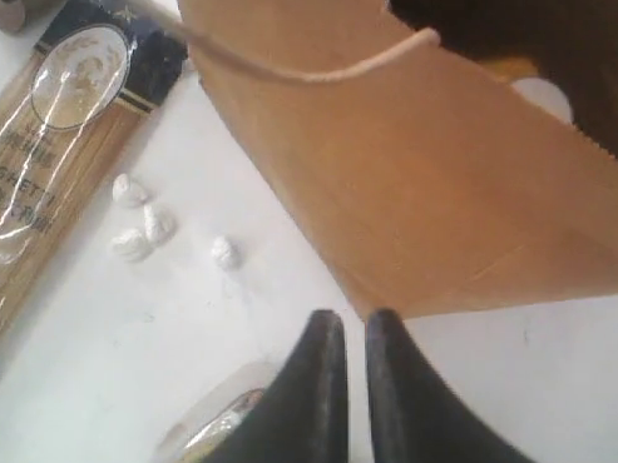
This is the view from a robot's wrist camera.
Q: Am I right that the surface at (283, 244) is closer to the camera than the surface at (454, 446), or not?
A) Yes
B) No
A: B
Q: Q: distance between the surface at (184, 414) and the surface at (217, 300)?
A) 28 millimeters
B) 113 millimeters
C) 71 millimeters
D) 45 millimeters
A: C
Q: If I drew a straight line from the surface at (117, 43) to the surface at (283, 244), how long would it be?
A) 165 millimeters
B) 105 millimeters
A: A
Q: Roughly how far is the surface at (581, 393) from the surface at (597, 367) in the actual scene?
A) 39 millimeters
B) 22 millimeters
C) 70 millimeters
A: B
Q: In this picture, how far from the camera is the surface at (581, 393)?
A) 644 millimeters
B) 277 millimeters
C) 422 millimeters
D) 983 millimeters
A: C
